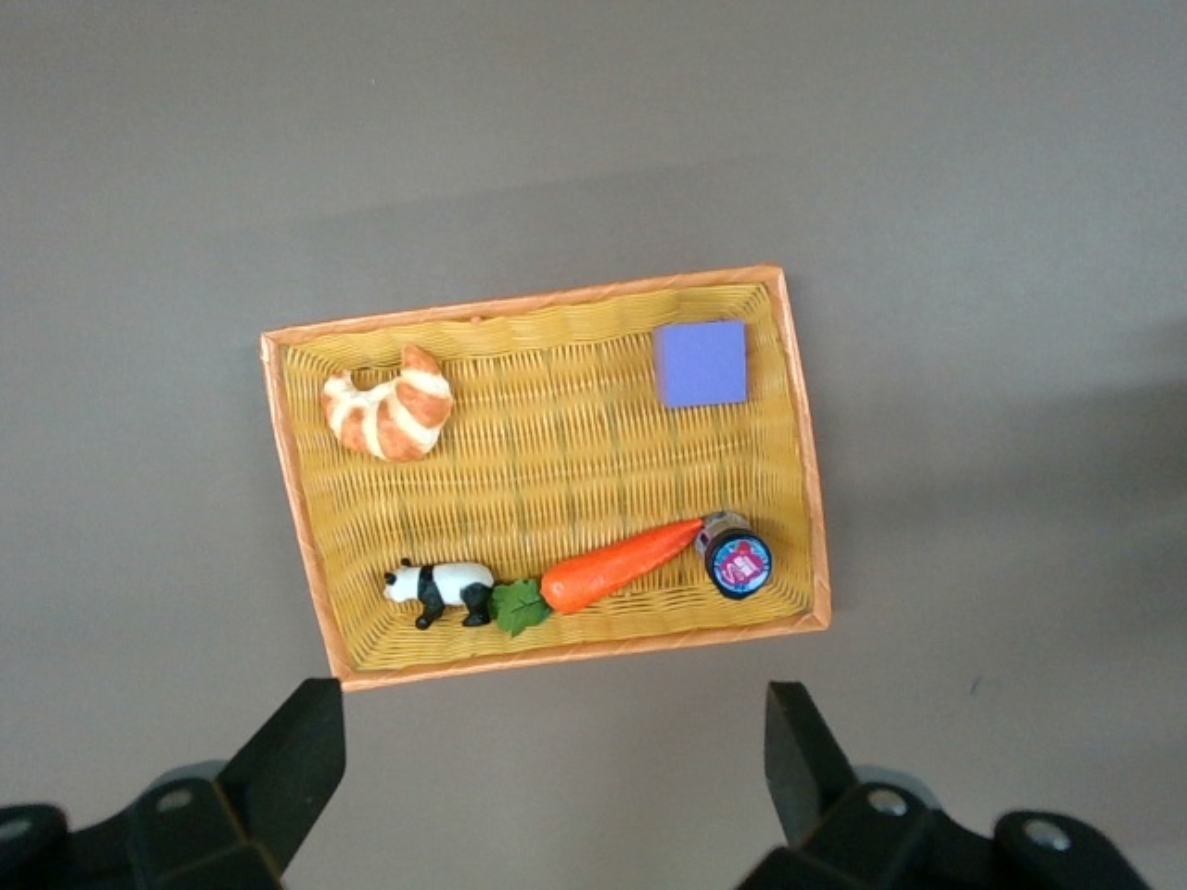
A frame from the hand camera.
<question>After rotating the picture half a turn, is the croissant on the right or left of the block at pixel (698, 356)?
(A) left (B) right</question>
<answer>(B)</answer>
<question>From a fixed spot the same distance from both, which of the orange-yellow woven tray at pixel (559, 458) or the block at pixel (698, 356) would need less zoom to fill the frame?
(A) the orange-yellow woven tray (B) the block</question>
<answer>(A)</answer>
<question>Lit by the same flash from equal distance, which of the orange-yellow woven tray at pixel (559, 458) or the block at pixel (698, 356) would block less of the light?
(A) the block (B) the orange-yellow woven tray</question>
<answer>(A)</answer>
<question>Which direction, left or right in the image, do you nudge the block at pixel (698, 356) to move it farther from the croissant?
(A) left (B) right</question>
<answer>(B)</answer>
